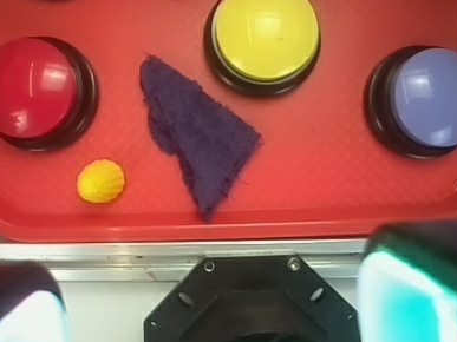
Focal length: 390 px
Within the frame, could more equal-width items be lined up side by side to the right of the red button at (32, 90) than to its left? yes
Bucketing x into two bins where bin 0 is the right half, which does the red button at (32, 90) fall in, column 1 or column 0? column 1
